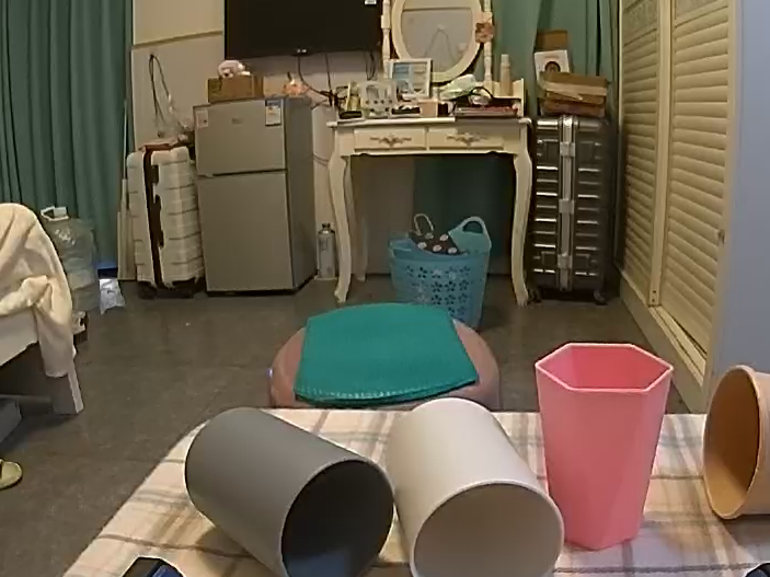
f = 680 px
If you widened the canvas to add room next to the pink cup at (602, 393) on the side away from the grey cup at (243, 468), which edge would you extend, left or right?
A. left
B. right
B
An arrow in the image starts at the grey cup at (243, 468) and ends at the pink cup at (602, 393). Ignoring vertical movement, which way does it point, right or left?
A. left
B. right
B
